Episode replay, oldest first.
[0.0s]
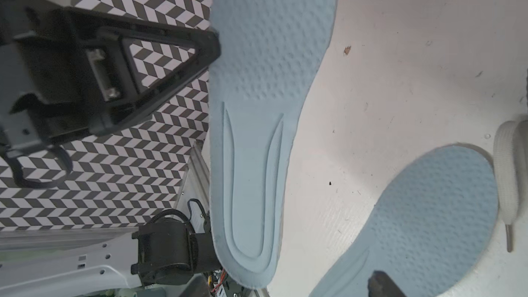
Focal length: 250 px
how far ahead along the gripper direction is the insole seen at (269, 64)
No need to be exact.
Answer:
0.08 m
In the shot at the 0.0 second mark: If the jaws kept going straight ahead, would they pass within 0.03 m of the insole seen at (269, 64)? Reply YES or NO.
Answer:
NO
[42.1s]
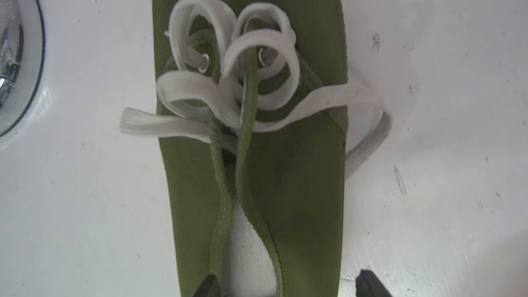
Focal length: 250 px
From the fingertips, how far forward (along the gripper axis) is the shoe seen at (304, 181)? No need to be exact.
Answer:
0.04 m
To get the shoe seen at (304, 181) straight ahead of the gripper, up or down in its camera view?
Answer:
up
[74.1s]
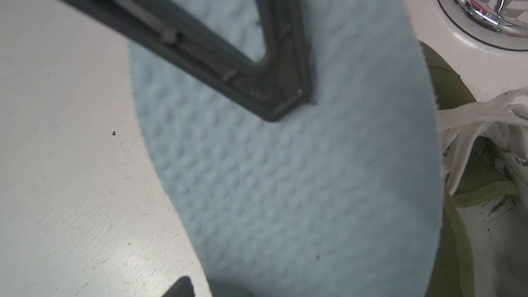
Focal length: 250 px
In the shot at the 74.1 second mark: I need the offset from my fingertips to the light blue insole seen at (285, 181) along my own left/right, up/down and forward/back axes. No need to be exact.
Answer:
0.00 m right, 0.05 m up, 0.01 m back
